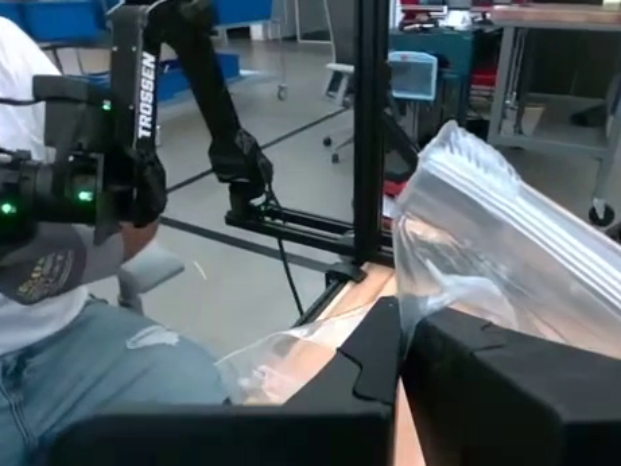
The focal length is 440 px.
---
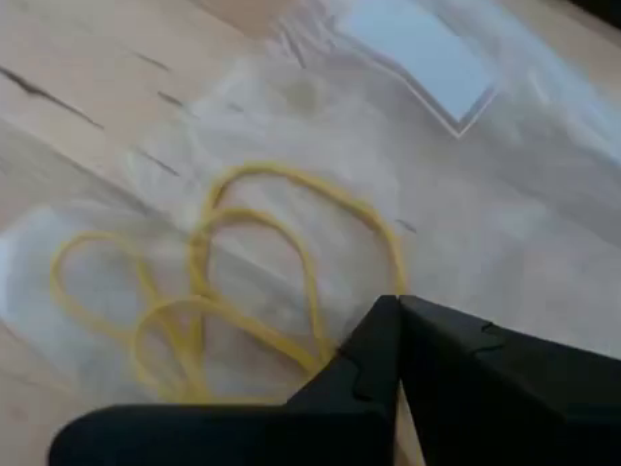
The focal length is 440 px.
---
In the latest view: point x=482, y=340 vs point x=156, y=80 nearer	Point x=482, y=340.
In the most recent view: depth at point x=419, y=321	3.2 inches.
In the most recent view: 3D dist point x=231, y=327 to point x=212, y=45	3.2 inches.
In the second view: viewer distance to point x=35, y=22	5.0 inches.
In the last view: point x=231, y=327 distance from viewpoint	4.2 inches.
